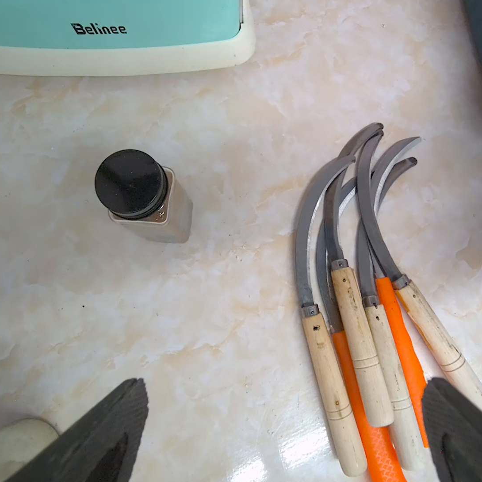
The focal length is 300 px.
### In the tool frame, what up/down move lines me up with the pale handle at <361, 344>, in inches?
You'd move 4 inches down.

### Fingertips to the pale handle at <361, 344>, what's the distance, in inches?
7 inches, roughly.

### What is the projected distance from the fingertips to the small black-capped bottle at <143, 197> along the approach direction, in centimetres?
That'd be 12 centimetres.

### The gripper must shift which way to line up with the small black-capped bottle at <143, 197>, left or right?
Left for the small black-capped bottle at <143, 197>.

